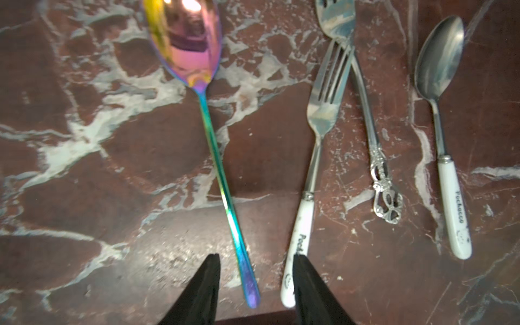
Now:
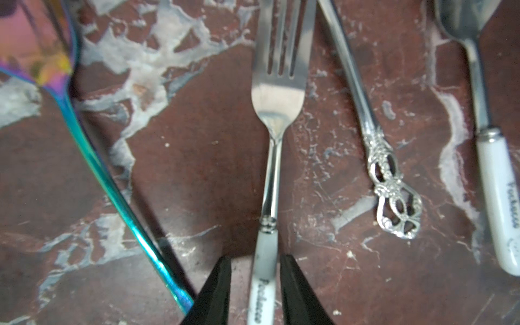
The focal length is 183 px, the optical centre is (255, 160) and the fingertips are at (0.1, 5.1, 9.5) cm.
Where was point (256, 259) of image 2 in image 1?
[298, 220]
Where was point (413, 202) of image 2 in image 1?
[397, 198]
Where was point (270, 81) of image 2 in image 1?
[319, 105]
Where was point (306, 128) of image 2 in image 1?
[335, 137]
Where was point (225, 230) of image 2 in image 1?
[274, 198]
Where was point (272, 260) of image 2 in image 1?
[309, 222]
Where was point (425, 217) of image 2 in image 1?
[405, 211]
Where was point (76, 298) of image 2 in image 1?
[164, 233]
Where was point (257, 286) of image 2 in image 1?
[298, 240]
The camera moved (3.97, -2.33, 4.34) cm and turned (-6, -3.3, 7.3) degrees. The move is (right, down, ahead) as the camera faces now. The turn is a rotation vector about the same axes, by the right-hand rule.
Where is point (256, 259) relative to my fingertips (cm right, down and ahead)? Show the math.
In image 1: (298, 220)
Lens distortion: small
Without the rotation = (298, 220) rotated by (6, 3.3, -7.3) degrees = (314, 194)
Parallax in y = 194 - 259 = -65 px
Pixels from centre = 194 - 160 = 34 px
Depth = (focal length * move down - pixels from centre * move ahead) / parallax = (183 * (-2.33) - 34 * 4.34) / (-65) = (-426.39 - 147.56) / (-65) = -573.95 / (-65) = 8.8 cm
Right of the camera ~ 0.1 cm
Down from the camera ~ 4.5 cm
Offset = (right, down, depth) - fingertips = (0.1, 4.5, 8.8) - (0.1, 5.1, 9.5) = (0.0, -0.6, -0.7) cm
If I closed now, would that point be between the fingertips? yes
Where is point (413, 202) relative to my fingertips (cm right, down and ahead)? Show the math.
In image 1: (397, 198)
Lens distortion: small
Without the rotation = (397, 198) rotated by (6, 3.3, -7.3) degrees = (416, 160)
Parallax in y = 160 - 202 = -42 px
Pixels from centre = 160 - 160 = 0 px
Depth = (focal length * move down - pixels from centre * move ahead) / parallax = (183 * (-2.33) - 0 * 4.34) / (-42) = (-426.39 - 0) / (-42) = -426.39 / (-42) = 10.2 cm
Right of the camera = (x - centre x) * depth / focal length = (413 - 255) * 10.2 / 183 = 8.8 cm
Down from the camera = (y - centre y) * depth / focal length = (202 - 160) * 10.2 / 183 = 2.3 cm
Offset = (right, down, depth) - fingertips = (8.8, 2.3, 10.2) - (0.1, 5.1, 9.5) = (8.7, -2.8, 0.7) cm
If I closed now, would that point be between the fingertips? no
